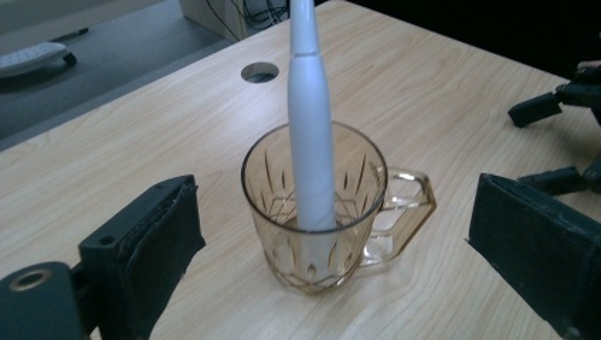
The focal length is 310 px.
Point (437, 43) sits deeper in the scene than the white electric toothbrush at (309, 128), by 27.5 cm.
Point (379, 182) has a depth from the camera of 17.3 cm.
The range from the camera to point (296, 193) is 18.5 cm.
